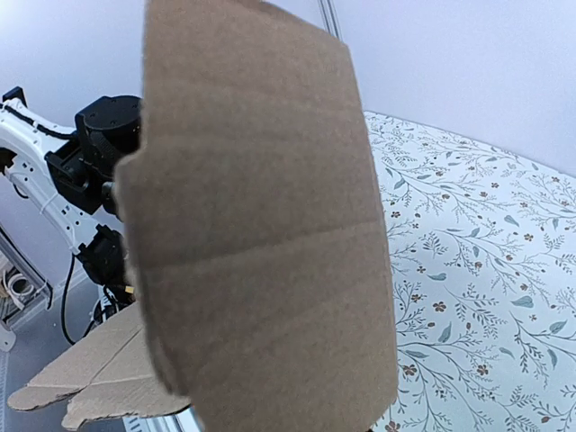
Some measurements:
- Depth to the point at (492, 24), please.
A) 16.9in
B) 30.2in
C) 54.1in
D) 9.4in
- A)
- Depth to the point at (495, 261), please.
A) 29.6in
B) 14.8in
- B)
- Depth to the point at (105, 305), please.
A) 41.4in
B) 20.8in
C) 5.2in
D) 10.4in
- B)
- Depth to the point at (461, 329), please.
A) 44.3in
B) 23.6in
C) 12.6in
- C)
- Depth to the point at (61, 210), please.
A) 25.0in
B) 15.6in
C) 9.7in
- B)
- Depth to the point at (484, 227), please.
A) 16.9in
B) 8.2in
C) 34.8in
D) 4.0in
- A)
